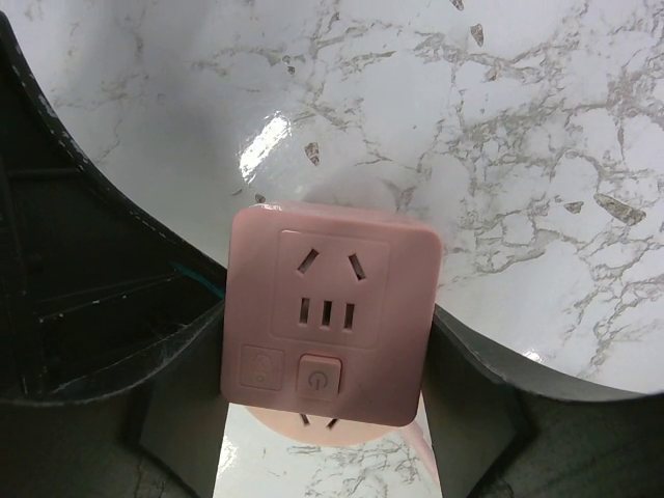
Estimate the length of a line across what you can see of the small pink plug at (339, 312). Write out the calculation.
Real span ≈ 5.7 cm
Opposite edges: (227, 298), (429, 324)
Apparent span = sqrt((429 - 227)^2 + (324 - 298)^2) = 204 px
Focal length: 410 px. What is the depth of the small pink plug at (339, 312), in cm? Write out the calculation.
Depth = focal length * real span / apparent span = 410 * 5.7 / 204 = 11.5 cm
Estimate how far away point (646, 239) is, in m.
0.194
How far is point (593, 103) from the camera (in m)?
0.183
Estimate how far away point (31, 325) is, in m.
0.103
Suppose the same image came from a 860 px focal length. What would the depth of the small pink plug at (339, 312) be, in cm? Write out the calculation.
Depth = focal length * real span / apparent span = 860 * 5.7 / 204 = 24.0 cm
